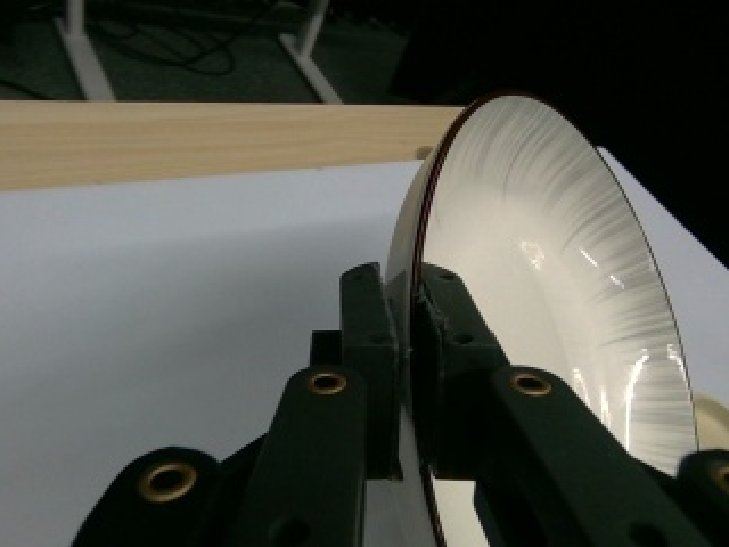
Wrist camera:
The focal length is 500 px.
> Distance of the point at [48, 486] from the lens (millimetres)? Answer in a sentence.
From where the picture was taken, the point at [48, 486] is about 170 mm away.
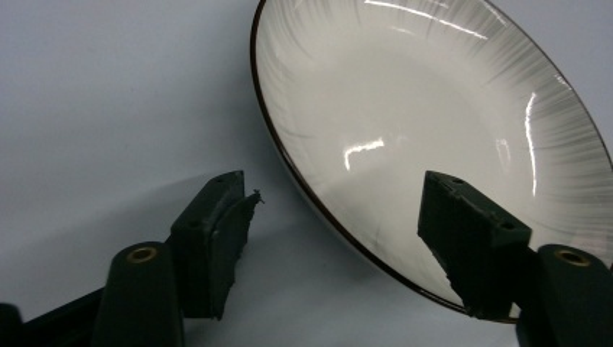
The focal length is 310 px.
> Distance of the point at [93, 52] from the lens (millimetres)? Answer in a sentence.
From where the picture was taken, the point at [93, 52] is about 128 mm away.
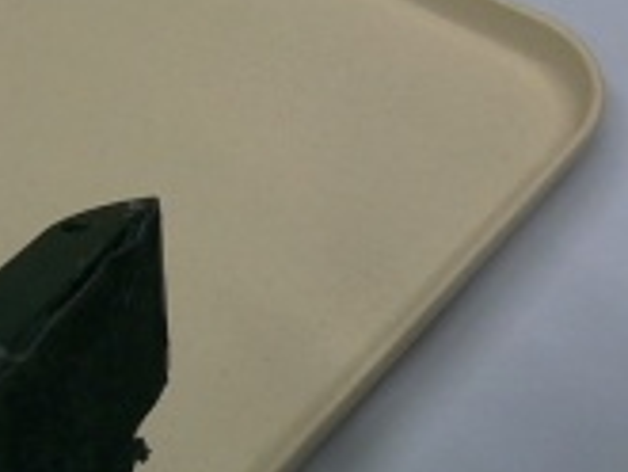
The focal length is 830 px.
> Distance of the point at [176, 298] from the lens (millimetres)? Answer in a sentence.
From where the picture was taken, the point at [176, 298] is about 190 mm away.
